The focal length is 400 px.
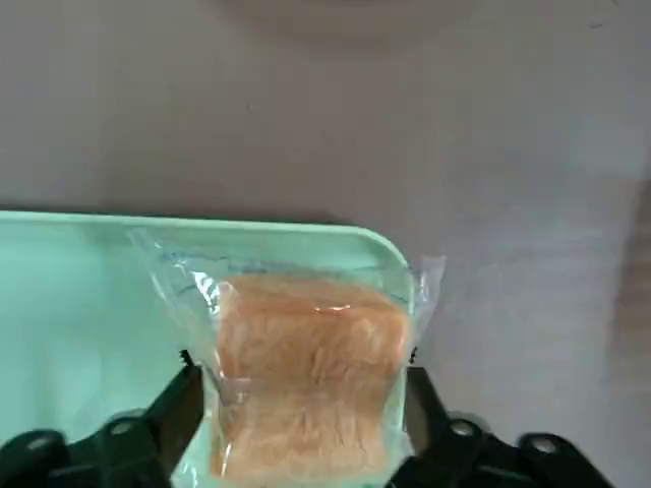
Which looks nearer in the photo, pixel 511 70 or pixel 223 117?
pixel 223 117

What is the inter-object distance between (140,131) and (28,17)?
0.182 ft

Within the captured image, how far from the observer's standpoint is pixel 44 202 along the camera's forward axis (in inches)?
6.32

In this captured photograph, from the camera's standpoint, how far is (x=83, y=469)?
0.302ft

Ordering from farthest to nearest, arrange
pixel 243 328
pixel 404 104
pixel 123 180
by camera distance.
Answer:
pixel 404 104
pixel 123 180
pixel 243 328

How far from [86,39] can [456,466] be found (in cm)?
19.3

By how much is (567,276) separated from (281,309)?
0.171 metres

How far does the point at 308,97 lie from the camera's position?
17.7 cm

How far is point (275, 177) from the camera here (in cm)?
17.9

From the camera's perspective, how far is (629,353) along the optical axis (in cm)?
23.6

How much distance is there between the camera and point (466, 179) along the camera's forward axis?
199 millimetres

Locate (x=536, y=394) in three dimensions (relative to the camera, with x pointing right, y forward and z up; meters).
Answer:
(0.121, 0.226, -0.084)

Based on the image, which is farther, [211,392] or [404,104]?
[404,104]

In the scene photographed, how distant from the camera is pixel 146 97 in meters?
0.163

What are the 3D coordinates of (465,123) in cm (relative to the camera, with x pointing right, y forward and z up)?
(6.8, 19.4, 6.3)

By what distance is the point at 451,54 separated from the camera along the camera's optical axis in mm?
188

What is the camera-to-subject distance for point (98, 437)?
9.6cm

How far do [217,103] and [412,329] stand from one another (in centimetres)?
13.9

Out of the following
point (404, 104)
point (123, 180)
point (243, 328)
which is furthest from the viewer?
point (404, 104)

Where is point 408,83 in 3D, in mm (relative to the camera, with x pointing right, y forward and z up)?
(38, 186, 78)

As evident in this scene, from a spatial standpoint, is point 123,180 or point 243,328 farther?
point 123,180

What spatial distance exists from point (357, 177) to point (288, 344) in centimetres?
8.8

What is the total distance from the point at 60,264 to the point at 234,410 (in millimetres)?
97
